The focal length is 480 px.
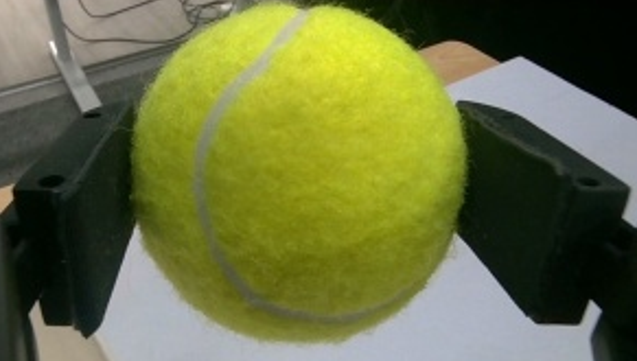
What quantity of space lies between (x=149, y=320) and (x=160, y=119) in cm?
25.4

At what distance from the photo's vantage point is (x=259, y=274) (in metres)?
0.09

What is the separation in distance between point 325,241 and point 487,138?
4.1 cm

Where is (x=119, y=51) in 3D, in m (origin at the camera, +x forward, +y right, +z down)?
(1.818, -0.798, -0.519)

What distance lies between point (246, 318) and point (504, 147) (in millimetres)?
61

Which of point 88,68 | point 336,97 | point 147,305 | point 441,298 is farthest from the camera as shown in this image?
point 88,68

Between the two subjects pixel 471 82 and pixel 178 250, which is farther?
pixel 471 82

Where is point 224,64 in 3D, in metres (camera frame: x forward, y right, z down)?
(0.086, -0.017, -0.021)

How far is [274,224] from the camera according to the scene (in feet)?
0.28

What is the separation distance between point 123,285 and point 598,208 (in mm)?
309

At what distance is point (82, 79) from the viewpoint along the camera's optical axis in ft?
5.16

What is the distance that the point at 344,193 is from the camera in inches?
3.37

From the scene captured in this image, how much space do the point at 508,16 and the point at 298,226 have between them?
60.02 inches

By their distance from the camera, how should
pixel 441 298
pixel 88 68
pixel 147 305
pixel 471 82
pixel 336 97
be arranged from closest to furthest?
pixel 336 97 < pixel 147 305 < pixel 441 298 < pixel 471 82 < pixel 88 68

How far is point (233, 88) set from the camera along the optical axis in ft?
0.28

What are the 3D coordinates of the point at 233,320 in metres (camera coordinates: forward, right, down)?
(0.098, -0.018, 0.029)

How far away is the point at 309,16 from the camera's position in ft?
0.30

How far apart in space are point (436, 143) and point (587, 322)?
34.4cm

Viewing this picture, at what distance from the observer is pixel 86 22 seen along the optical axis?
194.1cm

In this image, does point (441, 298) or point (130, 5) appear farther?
point (130, 5)

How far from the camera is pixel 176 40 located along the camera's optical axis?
1949mm

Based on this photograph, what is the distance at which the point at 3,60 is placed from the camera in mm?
1666

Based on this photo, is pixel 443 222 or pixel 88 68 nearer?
pixel 443 222
